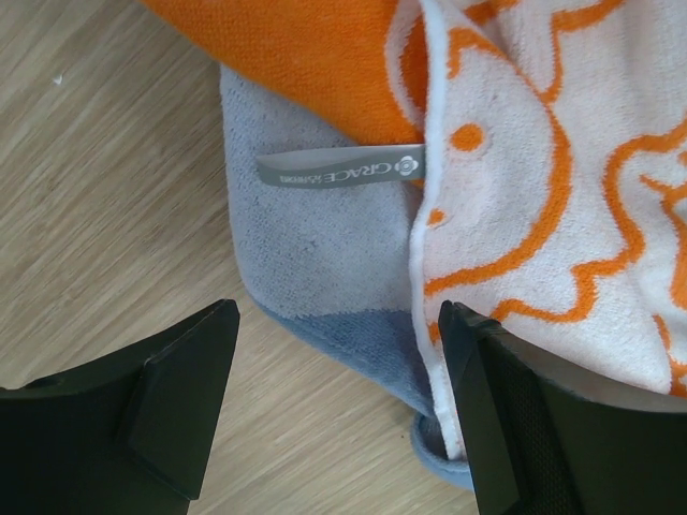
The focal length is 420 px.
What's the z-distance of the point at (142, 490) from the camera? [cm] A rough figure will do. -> 8 cm
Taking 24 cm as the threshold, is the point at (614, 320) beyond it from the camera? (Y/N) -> N
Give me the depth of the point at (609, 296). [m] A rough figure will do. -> 0.16 m
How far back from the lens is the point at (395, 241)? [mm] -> 171 mm
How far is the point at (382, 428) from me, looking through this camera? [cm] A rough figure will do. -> 23 cm
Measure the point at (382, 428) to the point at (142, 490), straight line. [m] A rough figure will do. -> 0.16 m
